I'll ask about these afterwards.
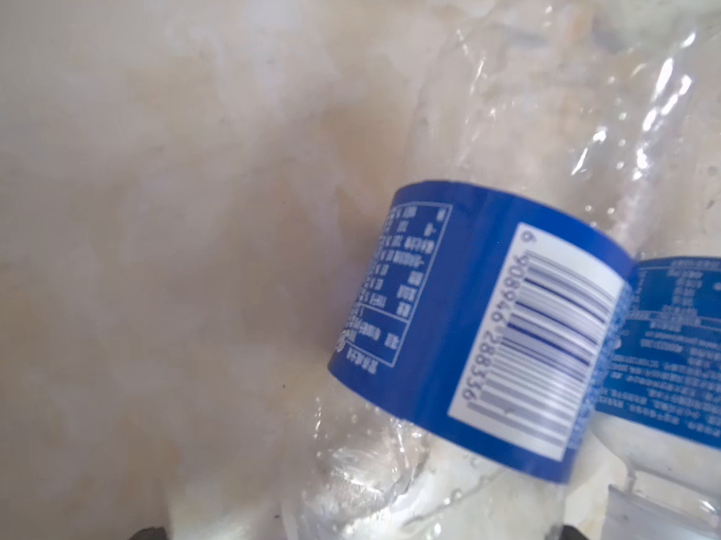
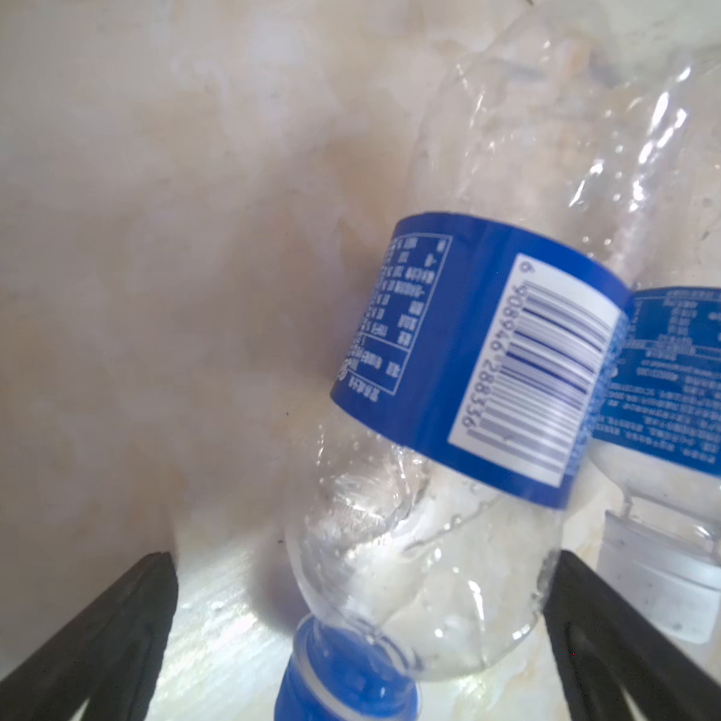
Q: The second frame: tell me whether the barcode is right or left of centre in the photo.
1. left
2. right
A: 2
